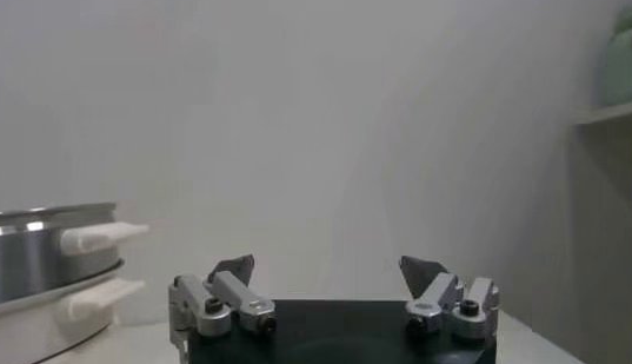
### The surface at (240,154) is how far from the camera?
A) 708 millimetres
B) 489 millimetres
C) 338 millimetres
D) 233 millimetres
A

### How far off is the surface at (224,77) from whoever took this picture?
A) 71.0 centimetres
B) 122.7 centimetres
A

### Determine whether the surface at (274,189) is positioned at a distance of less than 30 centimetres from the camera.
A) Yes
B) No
B

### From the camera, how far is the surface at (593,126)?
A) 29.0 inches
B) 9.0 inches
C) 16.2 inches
A

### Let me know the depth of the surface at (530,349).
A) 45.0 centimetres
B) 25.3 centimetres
A

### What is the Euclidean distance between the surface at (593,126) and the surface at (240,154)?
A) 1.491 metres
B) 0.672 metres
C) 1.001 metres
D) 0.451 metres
B

